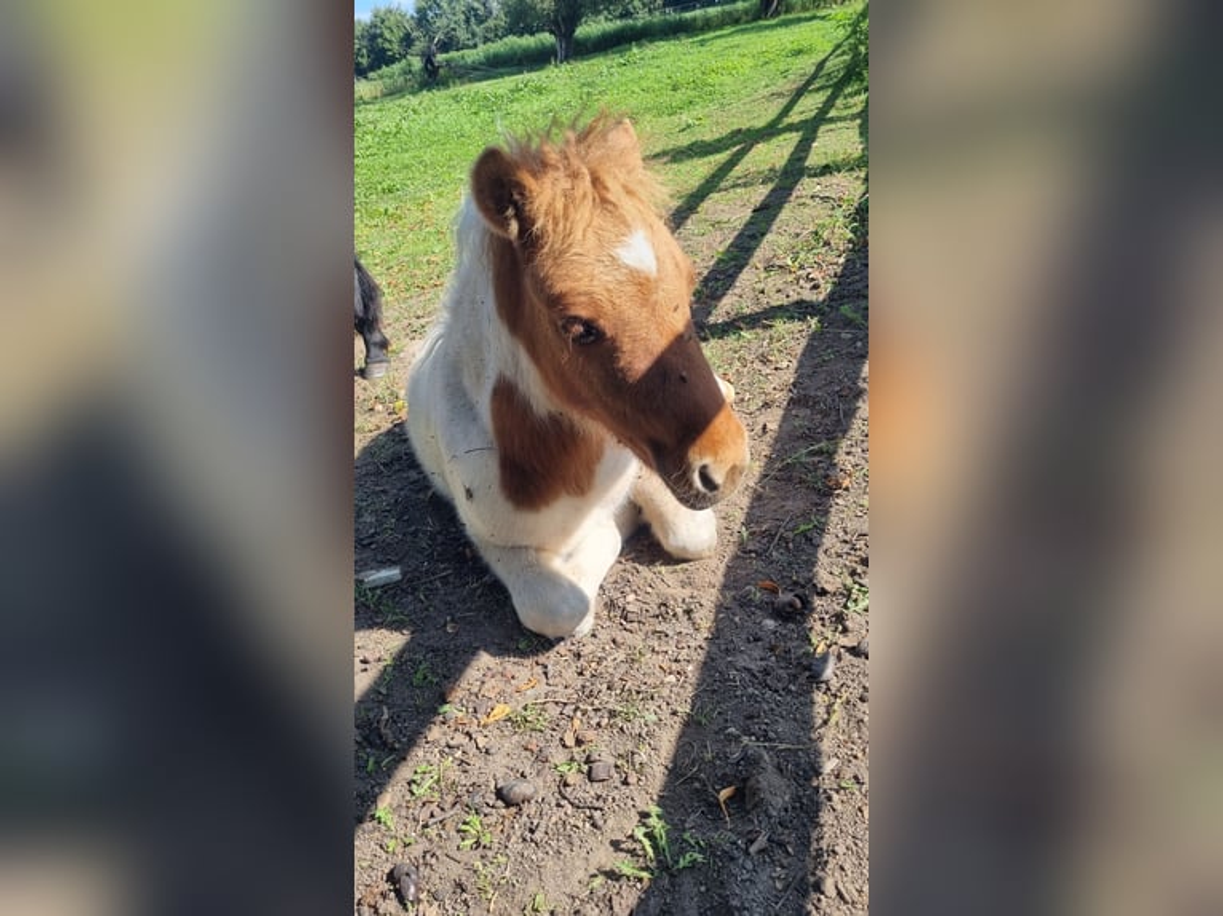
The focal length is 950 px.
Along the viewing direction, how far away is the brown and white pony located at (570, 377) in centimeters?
Approximately 109.1 centimeters
